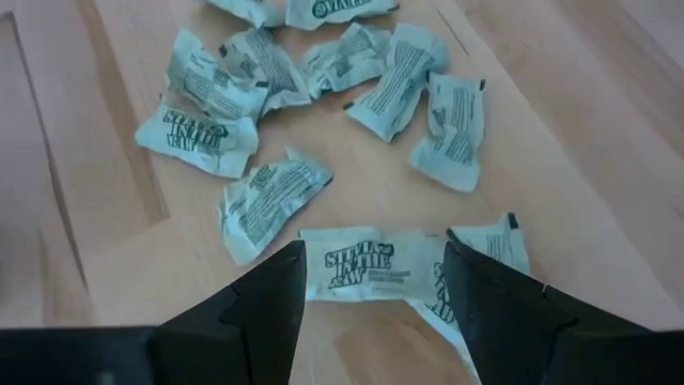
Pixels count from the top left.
How big is the sideways gap from the hand to the green-and-white Stevia packet at pixel x=383, y=108, and which way?
Right 0.7cm.
With 10cm more along my pointing direction, would I still be short of the green-and-white Stevia packet at pixel x=383, y=108?
a) No
b) Yes
a)
Compute the up-down displacement of the green-and-white Stevia packet at pixel x=383, y=108 from the gripper's pointing axis in the end effector's frame.
a) down 3.9cm
b) up 3.9cm
b)
